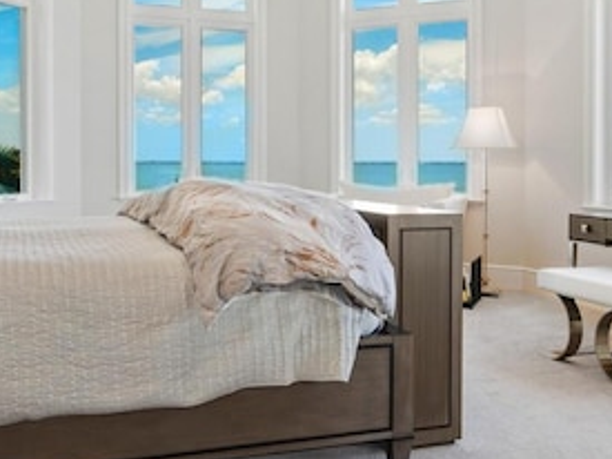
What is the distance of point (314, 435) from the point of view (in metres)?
2.23

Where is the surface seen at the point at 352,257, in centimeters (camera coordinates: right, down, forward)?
(13, 7, 217)

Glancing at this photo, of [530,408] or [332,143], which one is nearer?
[530,408]

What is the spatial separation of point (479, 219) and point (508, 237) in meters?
0.53

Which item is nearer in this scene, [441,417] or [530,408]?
[441,417]

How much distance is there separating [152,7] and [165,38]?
11.3 inches

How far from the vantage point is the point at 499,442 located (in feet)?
8.61

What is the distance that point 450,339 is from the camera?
250 centimetres

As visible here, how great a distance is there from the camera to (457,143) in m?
5.50

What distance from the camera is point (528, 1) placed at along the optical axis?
5690mm

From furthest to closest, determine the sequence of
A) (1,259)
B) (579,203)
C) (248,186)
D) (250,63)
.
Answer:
(250,63), (579,203), (248,186), (1,259)

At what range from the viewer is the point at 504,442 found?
2.63 m

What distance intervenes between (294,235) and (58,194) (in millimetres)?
4047

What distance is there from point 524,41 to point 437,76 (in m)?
0.76

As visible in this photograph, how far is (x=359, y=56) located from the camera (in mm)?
6438

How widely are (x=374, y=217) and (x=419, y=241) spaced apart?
168 mm

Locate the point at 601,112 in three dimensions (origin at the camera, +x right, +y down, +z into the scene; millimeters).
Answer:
(2027, -817, 5115)

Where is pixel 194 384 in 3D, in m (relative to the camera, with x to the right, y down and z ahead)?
(-0.30, 0.41, 2.00)

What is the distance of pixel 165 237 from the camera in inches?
91.9

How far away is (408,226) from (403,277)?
0.17 m

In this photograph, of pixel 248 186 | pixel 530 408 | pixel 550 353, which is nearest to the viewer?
pixel 248 186

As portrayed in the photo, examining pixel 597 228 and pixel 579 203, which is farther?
pixel 579 203

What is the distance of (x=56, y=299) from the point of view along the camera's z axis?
1.85 meters
